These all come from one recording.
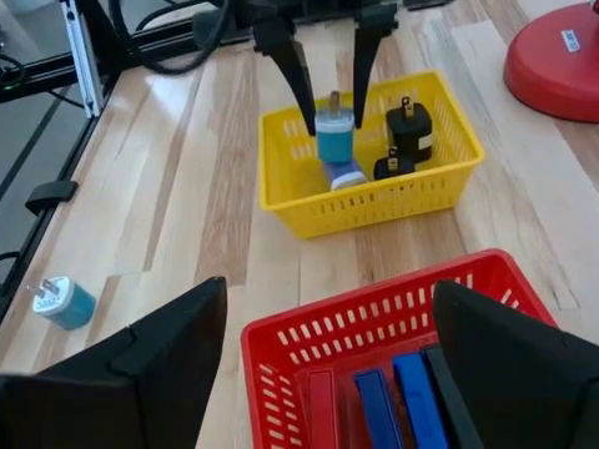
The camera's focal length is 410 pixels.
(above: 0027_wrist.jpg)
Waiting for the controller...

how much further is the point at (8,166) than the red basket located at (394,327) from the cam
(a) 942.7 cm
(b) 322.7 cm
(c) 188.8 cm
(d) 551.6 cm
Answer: (c)
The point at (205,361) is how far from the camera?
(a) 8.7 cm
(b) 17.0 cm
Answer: (a)
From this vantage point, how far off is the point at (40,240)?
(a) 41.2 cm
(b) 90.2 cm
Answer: (a)
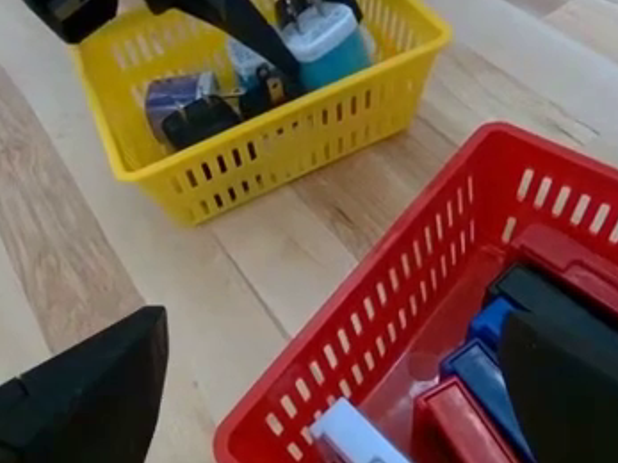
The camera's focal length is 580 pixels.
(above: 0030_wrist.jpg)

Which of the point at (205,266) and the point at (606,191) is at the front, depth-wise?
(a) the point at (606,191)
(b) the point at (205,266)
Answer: (a)
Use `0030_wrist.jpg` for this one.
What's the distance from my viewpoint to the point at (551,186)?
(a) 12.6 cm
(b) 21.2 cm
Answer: (b)
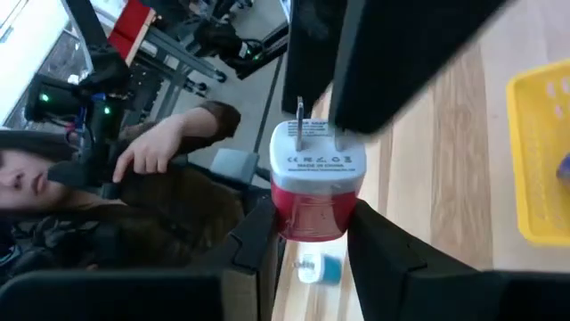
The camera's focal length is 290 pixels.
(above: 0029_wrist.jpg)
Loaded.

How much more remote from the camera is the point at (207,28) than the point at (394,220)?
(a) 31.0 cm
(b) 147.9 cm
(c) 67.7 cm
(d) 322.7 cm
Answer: (a)
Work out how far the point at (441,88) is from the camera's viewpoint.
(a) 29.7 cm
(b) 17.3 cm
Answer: (a)
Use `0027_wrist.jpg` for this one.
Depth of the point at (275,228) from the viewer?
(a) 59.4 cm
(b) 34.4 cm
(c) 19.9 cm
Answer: (b)
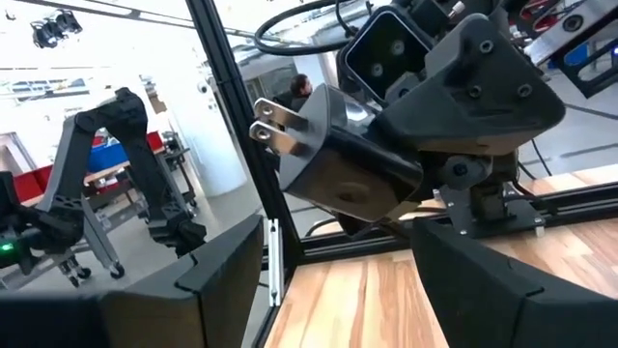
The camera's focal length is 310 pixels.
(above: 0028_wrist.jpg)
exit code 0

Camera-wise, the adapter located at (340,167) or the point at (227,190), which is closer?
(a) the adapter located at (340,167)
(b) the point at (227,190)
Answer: (a)
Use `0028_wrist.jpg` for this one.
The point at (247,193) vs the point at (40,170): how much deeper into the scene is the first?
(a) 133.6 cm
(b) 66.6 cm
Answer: (a)
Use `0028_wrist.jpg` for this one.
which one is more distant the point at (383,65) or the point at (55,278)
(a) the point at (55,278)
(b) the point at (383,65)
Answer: (a)
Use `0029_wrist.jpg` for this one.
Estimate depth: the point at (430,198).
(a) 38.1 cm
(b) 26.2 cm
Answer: (b)
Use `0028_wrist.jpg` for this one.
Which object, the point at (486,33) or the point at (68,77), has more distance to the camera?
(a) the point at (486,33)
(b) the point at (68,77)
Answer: (b)
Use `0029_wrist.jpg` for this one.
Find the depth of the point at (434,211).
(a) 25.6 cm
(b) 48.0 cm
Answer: (a)
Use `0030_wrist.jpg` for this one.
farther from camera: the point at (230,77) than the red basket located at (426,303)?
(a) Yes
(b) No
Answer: (a)
